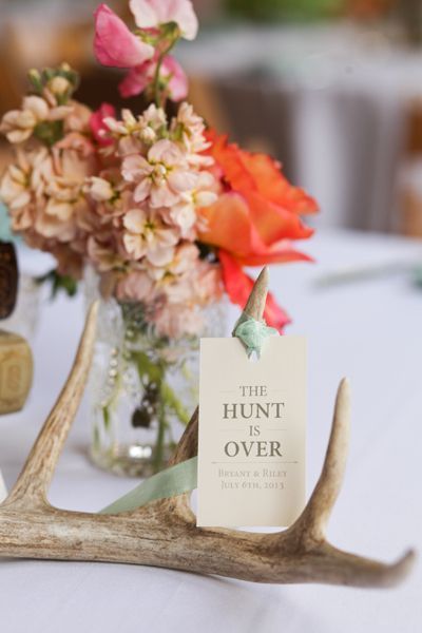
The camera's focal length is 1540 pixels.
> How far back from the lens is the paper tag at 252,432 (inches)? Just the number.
29.0
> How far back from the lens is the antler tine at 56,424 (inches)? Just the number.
31.6
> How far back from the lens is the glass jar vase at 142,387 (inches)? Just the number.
35.5
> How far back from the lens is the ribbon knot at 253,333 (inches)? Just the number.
29.0
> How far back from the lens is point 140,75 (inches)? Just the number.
34.4
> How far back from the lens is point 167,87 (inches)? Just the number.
34.4
